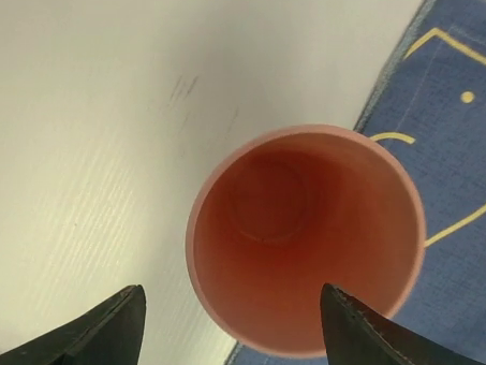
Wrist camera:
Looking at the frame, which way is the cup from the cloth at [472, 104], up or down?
Down
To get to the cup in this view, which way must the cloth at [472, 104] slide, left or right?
Left
